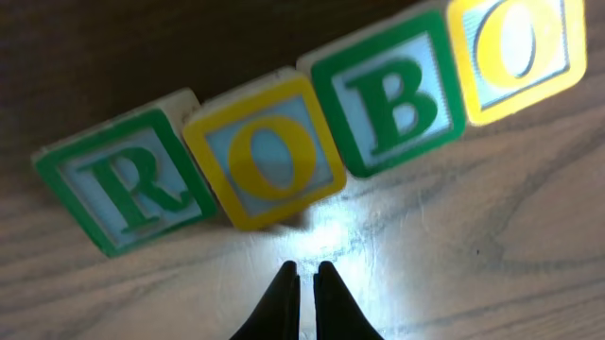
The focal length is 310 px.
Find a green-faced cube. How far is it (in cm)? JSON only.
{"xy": [385, 78], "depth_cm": 6.6}
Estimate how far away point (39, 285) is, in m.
0.105
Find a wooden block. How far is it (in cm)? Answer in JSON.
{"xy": [259, 141], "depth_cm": 6.7}
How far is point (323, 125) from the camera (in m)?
0.067
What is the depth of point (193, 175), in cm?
6.8
